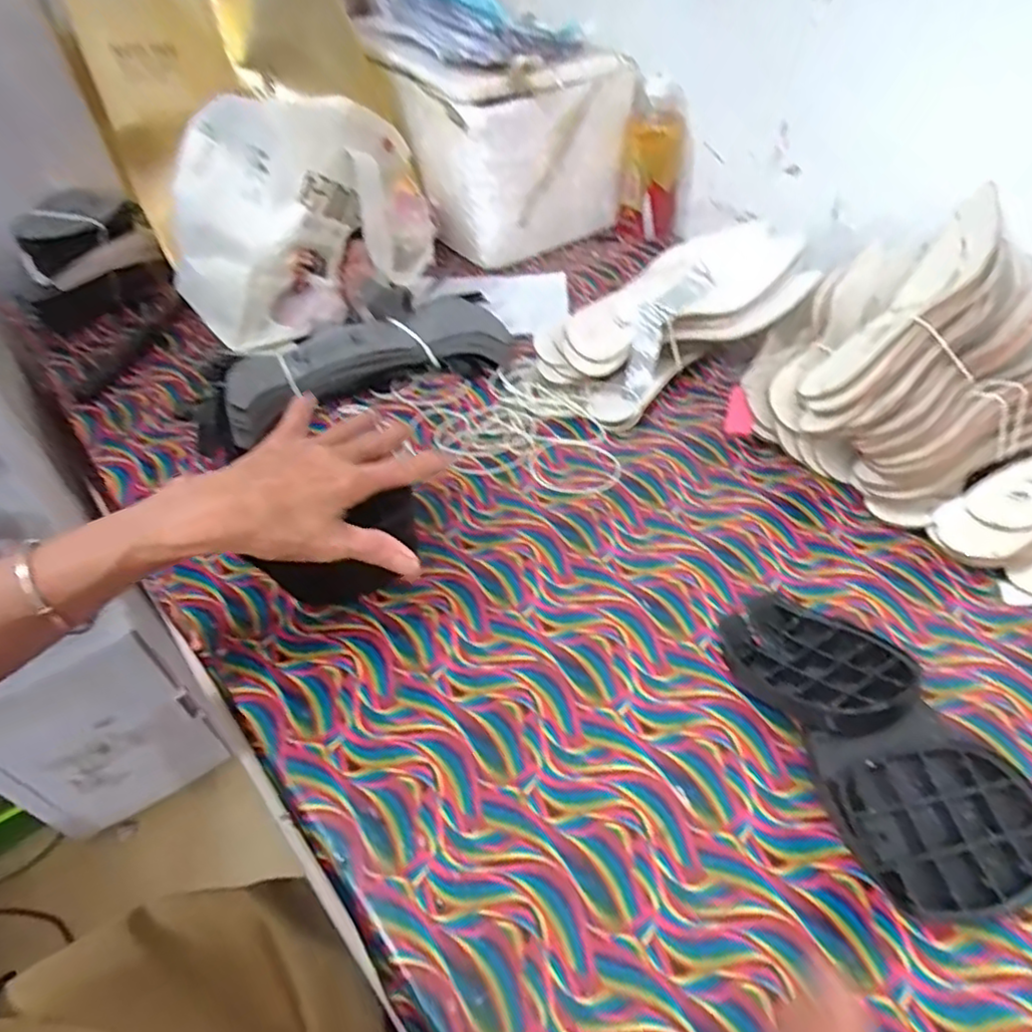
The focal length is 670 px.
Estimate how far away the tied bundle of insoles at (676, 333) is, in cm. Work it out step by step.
Endpoints: (576, 388), (787, 234)
Physical size ≈ 26.8 cm
Apparent size = √((787 − 576)² + (388 − 234)²) = 261 px
Distance from the camera = focal length × physical size / apparent size = 670 × 26.8 / 261 = 68.8 cm
